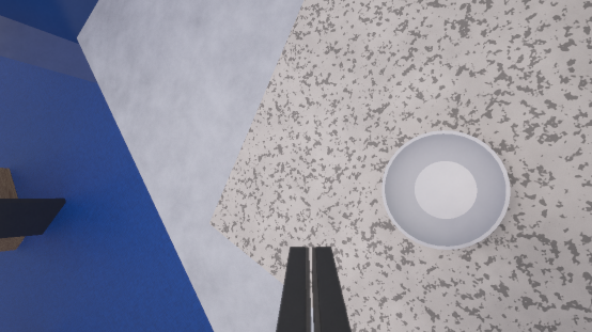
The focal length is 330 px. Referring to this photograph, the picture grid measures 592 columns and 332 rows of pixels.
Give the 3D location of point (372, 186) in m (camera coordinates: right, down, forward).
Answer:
(0.087, 0.023, 0.377)

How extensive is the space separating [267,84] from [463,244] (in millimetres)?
312

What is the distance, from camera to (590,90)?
0.285 m

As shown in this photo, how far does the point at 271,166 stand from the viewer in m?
0.449

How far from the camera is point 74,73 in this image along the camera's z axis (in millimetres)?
1903

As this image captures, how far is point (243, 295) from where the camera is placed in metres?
0.458

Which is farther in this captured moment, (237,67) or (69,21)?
(69,21)

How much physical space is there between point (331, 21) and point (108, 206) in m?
1.927

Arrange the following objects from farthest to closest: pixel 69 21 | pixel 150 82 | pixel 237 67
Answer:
pixel 69 21
pixel 150 82
pixel 237 67

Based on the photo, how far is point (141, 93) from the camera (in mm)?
607

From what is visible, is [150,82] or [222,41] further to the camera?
[150,82]

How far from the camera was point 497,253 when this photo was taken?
1.017ft

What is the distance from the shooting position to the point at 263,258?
17.51 inches

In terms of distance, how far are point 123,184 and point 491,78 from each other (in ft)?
6.362

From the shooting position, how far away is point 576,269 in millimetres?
280

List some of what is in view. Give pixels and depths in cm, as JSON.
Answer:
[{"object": "bowl", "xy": [446, 190], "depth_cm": 33.3}]

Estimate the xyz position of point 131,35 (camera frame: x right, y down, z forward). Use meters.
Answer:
(-0.305, -0.243, 0.634)

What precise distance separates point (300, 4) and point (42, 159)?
8.630 feet
